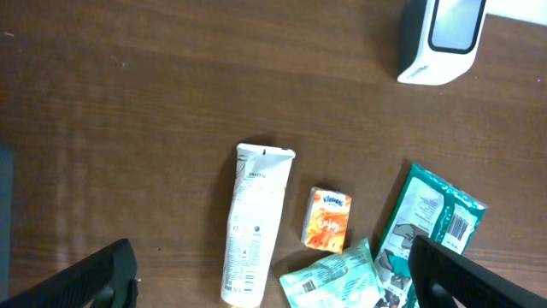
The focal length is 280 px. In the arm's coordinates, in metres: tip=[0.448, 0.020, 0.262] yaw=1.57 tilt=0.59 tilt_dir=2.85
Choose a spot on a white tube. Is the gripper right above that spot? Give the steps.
White tube: pixel (265, 162)
Spot straight below the gripper: (235, 203)
Offset right in the picture ≈ 0.036 m
Offset up in the picture ≈ 0.050 m
Picture right, in the arm's axes = (cos(yaw), sin(yaw)) = (cos(1.57), sin(1.57)) = (0.001, 1.000)
Picture up, in the arm's axes = (-sin(yaw), cos(yaw)) = (-1.000, 0.001)
Move = offset right * picture right + offset up * picture up = 0.036 * (0.001, 1.000) + 0.050 * (-1.000, 0.001) = (-0.050, 0.036) m
Target = tip + move = (0.448, 0.020) + (-0.050, 0.036) = (0.398, 0.056) m
Distance to move = sqrt((-0.050)^2 + 0.036^2) = 0.062 m
Lined up (within 0.02 m)? 0.062 >= 0.02, so no
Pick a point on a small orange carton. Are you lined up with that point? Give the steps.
Small orange carton: pixel (329, 204)
Spot straight below the gripper: (235, 203)
Offset right in the picture ≈ 0.120 m
Offset up in the picture ≈ -0.002 m
Picture right, in the arm's axes = (cos(yaw), sin(yaw)) = (cos(1.57), sin(1.57)) = (0.001, 1.000)
Picture up, in the arm's axes = (-sin(yaw), cos(yaw)) = (-1.000, 0.001)
Move = offset right * picture right + offset up * picture up = 0.120 * (0.001, 1.000) + (-0.002) * (-1.000, 0.001) = (0.002, 0.120) m
Target = tip + move = (0.448, 0.020) + (0.002, 0.120) = (0.450, 0.140) m
Distance to move = sqrt(0.002^2 + 0.120^2) = 0.120 m
Lined up (within 0.02 m)? 0.120 >= 0.02, so no
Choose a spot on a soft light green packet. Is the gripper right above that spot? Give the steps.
Soft light green packet: pixel (337, 282)
Spot straight below the gripper: (235, 203)
Offset right in the picture ≈ 0.128 m
Offset up in the picture ≈ -0.099 m
Picture right, in the arm's axes = (cos(yaw), sin(yaw)) = (cos(1.57), sin(1.57)) = (0.001, 1.000)
Picture up, in the arm's axes = (-sin(yaw), cos(yaw)) = (-1.000, 0.001)
Move = offset right * picture right + offset up * picture up = 0.128 * (0.001, 1.000) + (-0.099) * (-1.000, 0.001) = (0.099, 0.128) m
Target = tip + move = (0.448, 0.020) + (0.099, 0.128) = (0.547, 0.148) m
Distance to move = sqrt(0.099^2 + 0.128^2) = 0.162 m
Lined up (within 0.02 m)? 0.162 >= 0.02, so no
